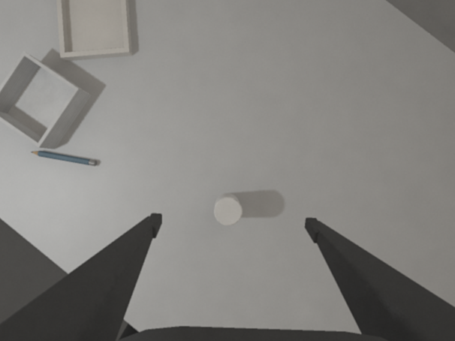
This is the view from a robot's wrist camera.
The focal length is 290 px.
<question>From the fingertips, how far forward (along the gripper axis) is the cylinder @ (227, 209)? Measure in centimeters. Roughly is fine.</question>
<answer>17 centimeters.</answer>
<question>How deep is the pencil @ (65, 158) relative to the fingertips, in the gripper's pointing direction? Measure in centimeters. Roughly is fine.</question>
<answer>24 centimeters.</answer>
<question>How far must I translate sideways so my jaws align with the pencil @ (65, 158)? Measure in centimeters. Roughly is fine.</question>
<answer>Left 23 centimeters.</answer>
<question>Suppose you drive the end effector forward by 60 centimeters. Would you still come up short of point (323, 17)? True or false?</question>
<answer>False.</answer>
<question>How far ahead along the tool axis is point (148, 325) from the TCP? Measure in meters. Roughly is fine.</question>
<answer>0.18 meters.</answer>
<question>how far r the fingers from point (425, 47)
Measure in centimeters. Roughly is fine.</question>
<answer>42 centimeters.</answer>
